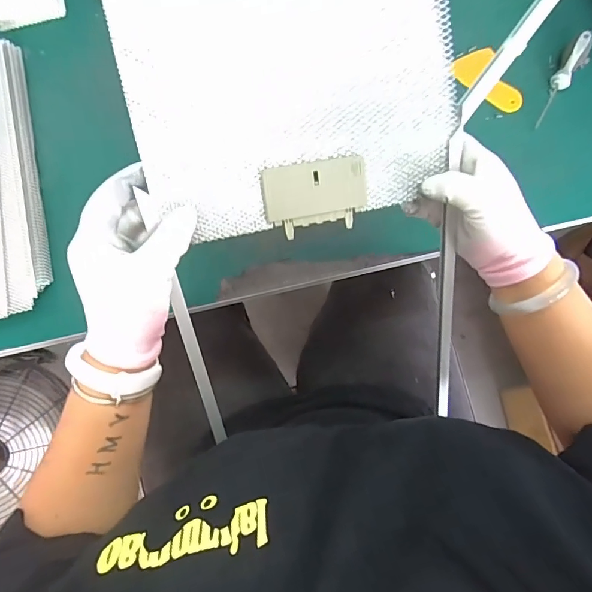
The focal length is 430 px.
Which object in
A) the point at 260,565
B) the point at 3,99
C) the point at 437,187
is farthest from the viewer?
the point at 3,99

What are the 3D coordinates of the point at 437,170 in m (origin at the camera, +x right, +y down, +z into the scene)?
(0.121, -0.107, 0.365)

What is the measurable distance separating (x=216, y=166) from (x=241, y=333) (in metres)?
0.41

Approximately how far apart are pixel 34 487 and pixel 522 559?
0.35 meters

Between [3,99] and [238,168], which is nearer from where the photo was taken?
[238,168]

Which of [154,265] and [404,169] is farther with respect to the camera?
[404,169]

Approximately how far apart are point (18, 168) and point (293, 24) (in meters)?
0.36

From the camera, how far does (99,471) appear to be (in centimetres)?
34.2

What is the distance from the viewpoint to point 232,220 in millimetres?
336

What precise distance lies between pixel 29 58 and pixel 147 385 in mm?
492

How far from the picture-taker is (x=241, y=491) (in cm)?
27.6

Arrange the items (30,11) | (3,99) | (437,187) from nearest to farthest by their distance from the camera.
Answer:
(437,187), (3,99), (30,11)

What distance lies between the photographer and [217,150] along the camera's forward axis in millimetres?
321

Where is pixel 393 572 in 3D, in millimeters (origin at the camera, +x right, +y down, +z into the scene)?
(52, 147, 225)

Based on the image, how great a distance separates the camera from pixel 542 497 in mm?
257

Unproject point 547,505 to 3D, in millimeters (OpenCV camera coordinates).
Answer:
(149, 123, 250)

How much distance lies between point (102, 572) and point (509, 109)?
64.7 centimetres

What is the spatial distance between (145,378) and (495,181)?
1.087 feet

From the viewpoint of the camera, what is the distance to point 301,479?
0.925 ft

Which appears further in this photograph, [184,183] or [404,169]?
[404,169]

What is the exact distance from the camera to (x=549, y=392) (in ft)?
1.34

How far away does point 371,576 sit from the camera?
221 millimetres

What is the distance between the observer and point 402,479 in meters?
0.28
